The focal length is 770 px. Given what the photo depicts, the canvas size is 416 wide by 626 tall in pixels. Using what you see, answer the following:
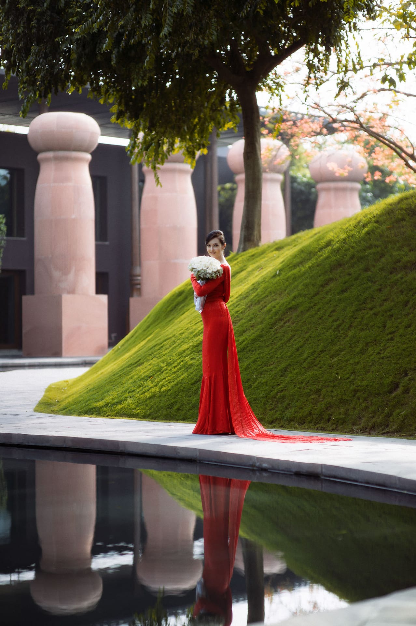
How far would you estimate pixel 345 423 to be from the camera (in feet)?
30.6

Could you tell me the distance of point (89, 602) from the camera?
357 centimetres

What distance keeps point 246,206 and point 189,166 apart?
13.8 m

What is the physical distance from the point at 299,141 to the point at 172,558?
62.1ft

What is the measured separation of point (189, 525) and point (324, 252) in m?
8.47

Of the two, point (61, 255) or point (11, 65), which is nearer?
point (11, 65)

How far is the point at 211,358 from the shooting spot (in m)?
8.68

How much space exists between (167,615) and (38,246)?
24245 mm

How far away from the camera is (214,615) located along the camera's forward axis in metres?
3.39

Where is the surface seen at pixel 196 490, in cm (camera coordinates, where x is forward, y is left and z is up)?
(616, 9, -141)

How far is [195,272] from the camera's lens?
28.2 feet

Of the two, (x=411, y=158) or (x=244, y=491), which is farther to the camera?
(x=411, y=158)

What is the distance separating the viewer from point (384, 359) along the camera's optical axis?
991 centimetres

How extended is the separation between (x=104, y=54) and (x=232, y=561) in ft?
40.1

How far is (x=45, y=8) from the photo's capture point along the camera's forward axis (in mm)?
13977

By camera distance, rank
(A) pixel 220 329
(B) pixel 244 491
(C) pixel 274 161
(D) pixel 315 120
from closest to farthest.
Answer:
(B) pixel 244 491 → (A) pixel 220 329 → (D) pixel 315 120 → (C) pixel 274 161

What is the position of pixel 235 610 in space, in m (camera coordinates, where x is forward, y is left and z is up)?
(3.45, -0.12, -1.33)

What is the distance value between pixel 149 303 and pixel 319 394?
19938 millimetres

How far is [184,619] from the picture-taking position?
3357 mm

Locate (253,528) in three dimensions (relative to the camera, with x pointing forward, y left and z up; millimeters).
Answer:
(4953, -291, -1377)

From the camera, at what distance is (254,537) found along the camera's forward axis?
15.5 feet

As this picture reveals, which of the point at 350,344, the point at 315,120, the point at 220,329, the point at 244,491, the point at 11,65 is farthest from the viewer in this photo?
the point at 315,120

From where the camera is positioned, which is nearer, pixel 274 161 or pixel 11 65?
pixel 11 65
